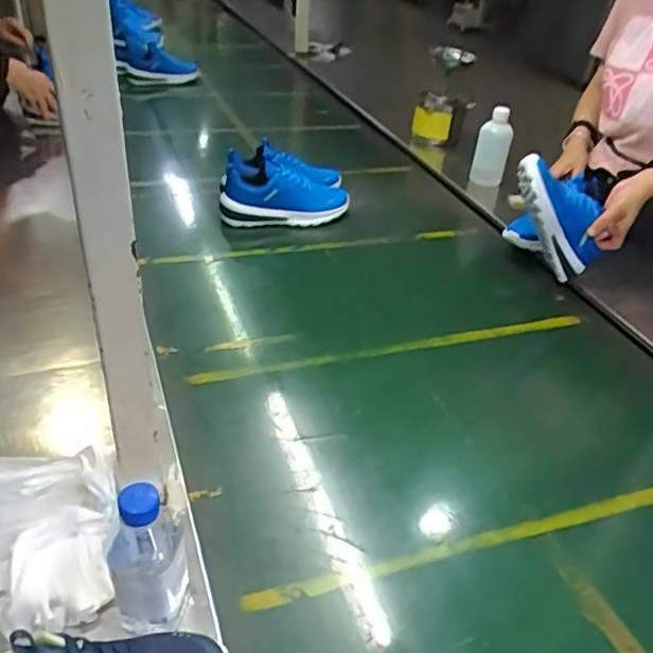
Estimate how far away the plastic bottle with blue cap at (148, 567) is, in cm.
53.4
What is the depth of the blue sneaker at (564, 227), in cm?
102.8
